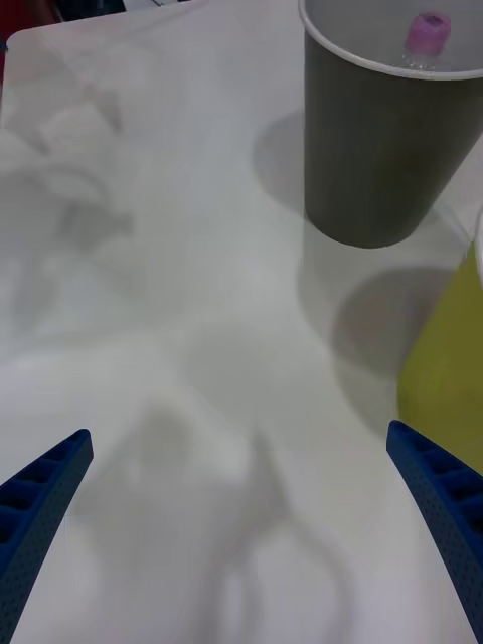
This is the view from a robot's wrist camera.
1. Is it more than 200 millimeters from the camera to point x=335, y=423?
yep
2. Guess how far point x=317, y=445 is from the lens. In millimetres, please. Number only.
385
3. Can you tell me whether point x=327, y=112 or point x=135, y=133 is closer to the camera?
point x=327, y=112
4. For this image, is point x=308, y=289 less than 300 millimeters away from the camera?
nope
